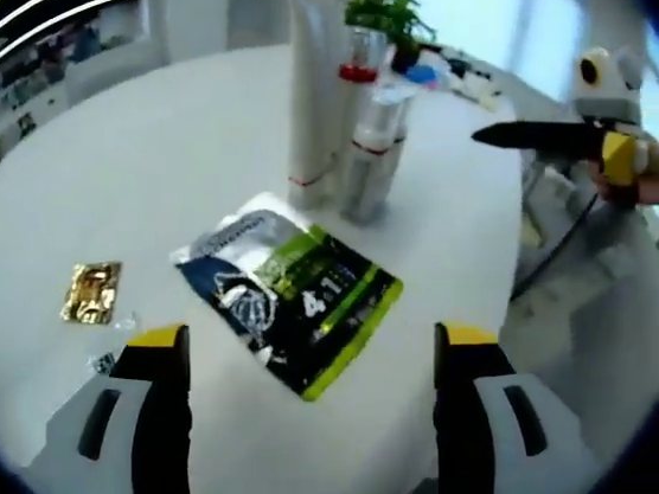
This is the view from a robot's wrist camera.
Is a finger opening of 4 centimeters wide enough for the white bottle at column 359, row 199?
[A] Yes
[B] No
A

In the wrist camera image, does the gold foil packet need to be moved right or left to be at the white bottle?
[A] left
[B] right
B

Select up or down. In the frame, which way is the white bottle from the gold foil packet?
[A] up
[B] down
A

